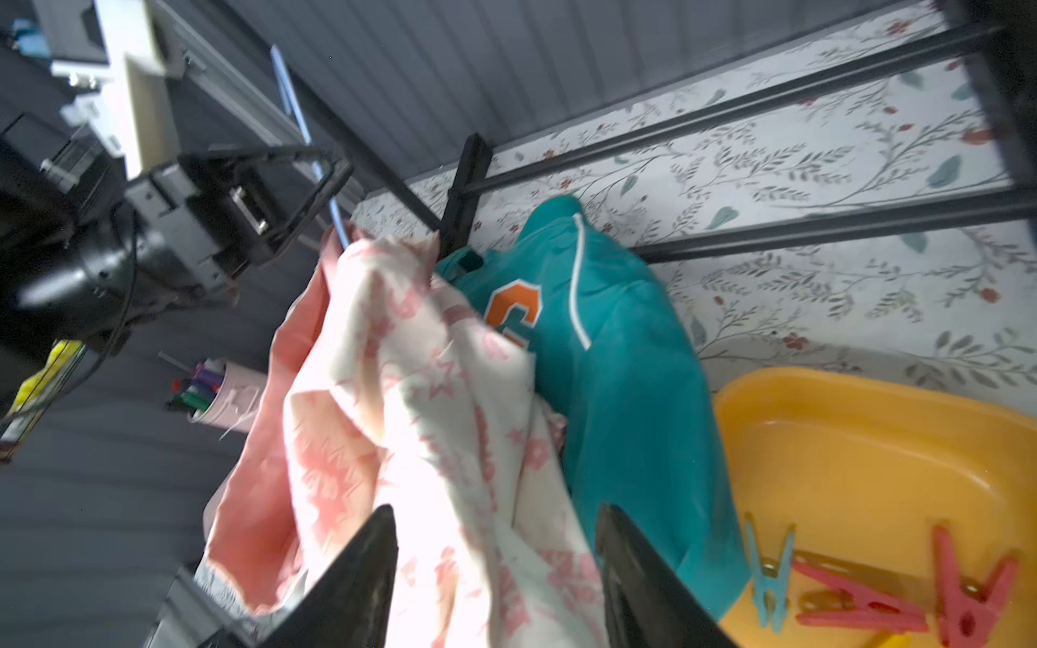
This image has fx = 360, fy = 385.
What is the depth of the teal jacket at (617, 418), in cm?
19.4
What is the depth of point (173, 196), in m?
0.194
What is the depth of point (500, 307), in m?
0.302
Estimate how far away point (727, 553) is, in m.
0.159
